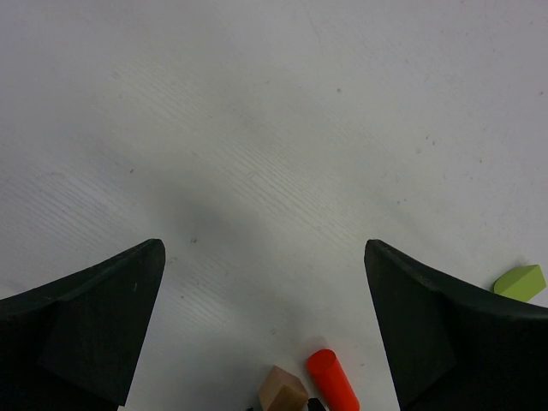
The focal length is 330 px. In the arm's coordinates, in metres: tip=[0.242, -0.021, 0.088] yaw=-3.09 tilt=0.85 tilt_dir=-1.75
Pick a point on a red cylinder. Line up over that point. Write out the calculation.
Red cylinder: pixel (324, 367)
Going straight down, the gripper lands at: (232, 239)
Offset right in the picture ≈ 0.067 m
Offset up in the picture ≈ -0.098 m
Picture right, in the arm's axes = (cos(yaw), sin(yaw)) = (cos(-3.09), sin(-3.09)) = (-0.999, -0.052)
Picture up, in the arm's axes = (-sin(yaw), cos(yaw)) = (0.052, -0.999)
Move = offset right * picture right + offset up * picture up = 0.067 * (-0.999, -0.052) + (-0.098) * (0.052, -0.999) = (-0.072, 0.094) m
Target = tip + move = (0.242, -0.021) + (-0.072, 0.094) = (0.170, 0.073) m
Length of the move = sqrt((-0.072)^2 + 0.094^2) = 0.118 m
Lined up before moving (within 0.02 m)? 0.118 >= 0.02, so no
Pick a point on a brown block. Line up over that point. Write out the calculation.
Brown block: pixel (282, 393)
Going straight down, the gripper lands at: (232, 239)
Offset right in the picture ≈ 0.033 m
Offset up in the picture ≈ -0.108 m
Picture right, in the arm's axes = (cos(yaw), sin(yaw)) = (cos(-3.09), sin(-3.09)) = (-0.999, -0.052)
Picture up, in the arm's axes = (-sin(yaw), cos(yaw)) = (0.052, -0.999)
Move = offset right * picture right + offset up * picture up = 0.033 * (-0.999, -0.052) + (-0.108) * (0.052, -0.999) = (-0.039, 0.106) m
Target = tip + move = (0.242, -0.021) + (-0.039, 0.106) = (0.203, 0.085) m
Length of the move = sqrt((-0.039)^2 + 0.106^2) = 0.113 m
Lined up before moving (within 0.02 m)? 0.113 >= 0.02, so no
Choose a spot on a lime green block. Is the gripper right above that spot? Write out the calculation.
Lime green block: pixel (522, 282)
Going straight down, the gripper lands at: (232, 239)
Offset right in the picture ≈ 0.259 m
Offset up in the picture ≈ -0.045 m
Picture right, in the arm's axes = (cos(yaw), sin(yaw)) = (cos(-3.09), sin(-3.09)) = (-0.999, -0.052)
Picture up, in the arm's axes = (-sin(yaw), cos(yaw)) = (0.052, -0.999)
Move = offset right * picture right + offset up * picture up = 0.259 * (-0.999, -0.052) + (-0.045) * (0.052, -0.999) = (-0.261, 0.031) m
Target = tip + move = (0.242, -0.021) + (-0.261, 0.031) = (-0.019, 0.010) m
Length of the move = sqrt((-0.261)^2 + 0.031^2) = 0.263 m
Lined up (within 0.02 m)? 0.263 >= 0.02, so no
